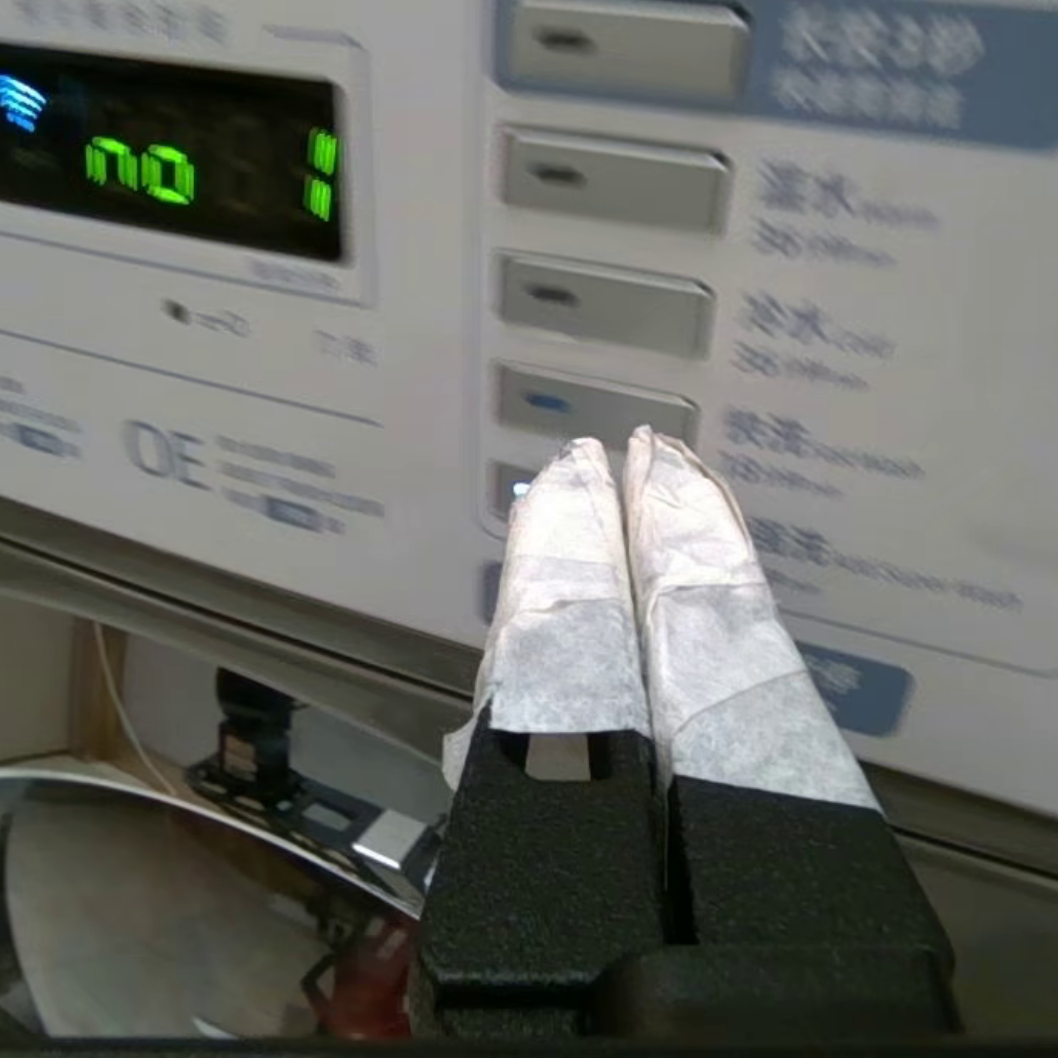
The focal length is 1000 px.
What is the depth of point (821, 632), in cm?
15.1
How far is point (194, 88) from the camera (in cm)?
15.6
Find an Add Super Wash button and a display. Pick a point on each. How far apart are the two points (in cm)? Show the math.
Add Super Wash button: at (863, 686), depth: about 15.4 cm
Display: at (153, 145), depth: about 16.3 cm
Offset in the image plane: about 14.3 cm
Depth offset = 16.3 - 15.4 = 0.9 cm
Distance = sqrt(offset in the image plane^2 + depth offset^2) = sqrt(14.3^2 + 0.9^2) = 14.3 cm
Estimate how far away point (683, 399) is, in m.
0.14
